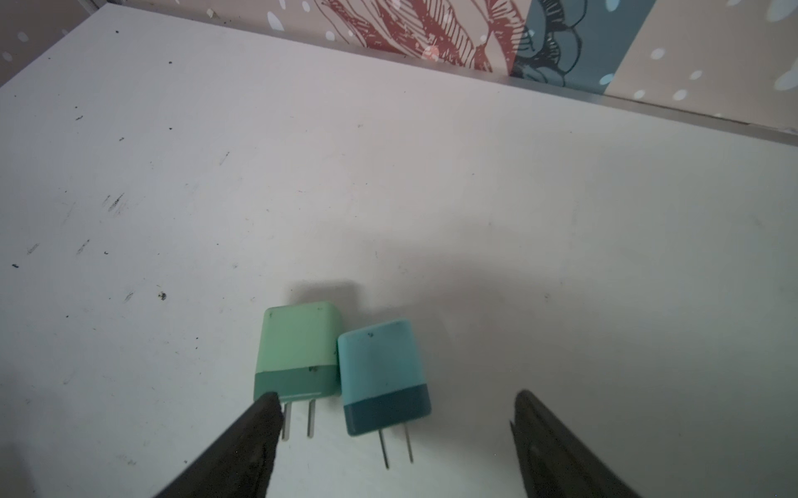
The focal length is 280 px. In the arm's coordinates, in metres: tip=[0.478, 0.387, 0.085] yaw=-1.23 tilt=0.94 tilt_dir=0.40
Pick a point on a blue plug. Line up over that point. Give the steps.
Blue plug: pixel (379, 367)
Going straight down, the gripper lands at: (403, 402)
Error right in the picture ≈ -0.012 m
Error up in the picture ≈ 0.014 m
Picture right, in the arm's axes = (cos(yaw), sin(yaw)) = (cos(-1.23), sin(-1.23)) = (0.334, -0.942)
Picture up, in the arm's axes = (-sin(yaw), cos(yaw)) = (0.942, 0.334)
Move = error right × picture right + error up × picture up = -0.012 × (0.334, -0.942) + 0.014 × (0.942, 0.334) = (0.009, 0.016) m
Goal = tip + move = (0.478, 0.387) + (0.009, 0.016) = (0.487, 0.403) m
Length of the move = √(0.009² + 0.016²) = 0.018 m
Lined up already (within 0.02 m)? 0.018 < 0.02, so yes
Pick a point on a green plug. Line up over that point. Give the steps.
Green plug: pixel (298, 345)
Going straight down, the gripper lands at: (403, 402)
Error right in the picture ≈ -0.054 m
Error up in the picture ≈ 0.024 m
Picture right, in the arm's axes = (cos(yaw), sin(yaw)) = (cos(-1.23), sin(-1.23)) = (0.334, -0.942)
Picture up, in the arm's axes = (-sin(yaw), cos(yaw)) = (0.942, 0.334)
Move = error right × picture right + error up × picture up = -0.054 × (0.334, -0.942) + 0.024 × (0.942, 0.334) = (0.005, 0.059) m
Goal = tip + move = (0.478, 0.387) + (0.005, 0.059) = (0.483, 0.446) m
Length of the move = √(0.005² + 0.059²) = 0.059 m
Lined up already (within 0.02 m)? 0.059 ≥ 0.02, so no
